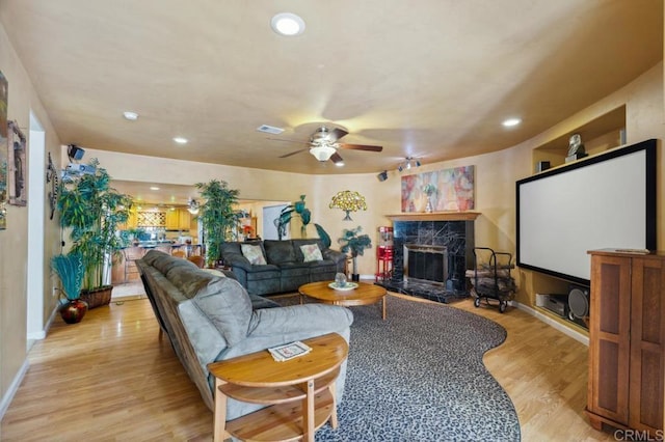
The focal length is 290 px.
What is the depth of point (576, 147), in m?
3.25
